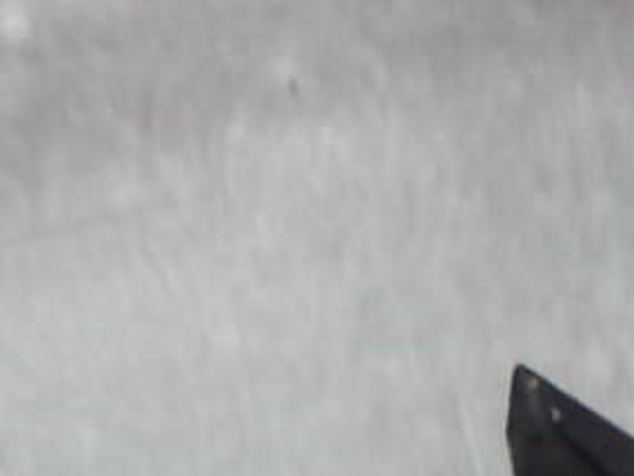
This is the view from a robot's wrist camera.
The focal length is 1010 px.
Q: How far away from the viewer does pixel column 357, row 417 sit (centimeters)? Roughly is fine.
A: 29
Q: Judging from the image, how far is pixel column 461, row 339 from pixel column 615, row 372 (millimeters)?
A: 46
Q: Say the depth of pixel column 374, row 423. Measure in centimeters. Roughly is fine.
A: 29
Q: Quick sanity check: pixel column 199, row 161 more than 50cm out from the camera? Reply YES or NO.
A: NO
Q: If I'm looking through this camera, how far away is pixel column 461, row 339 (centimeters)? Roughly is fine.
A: 30
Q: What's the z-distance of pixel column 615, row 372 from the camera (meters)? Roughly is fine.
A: 0.31
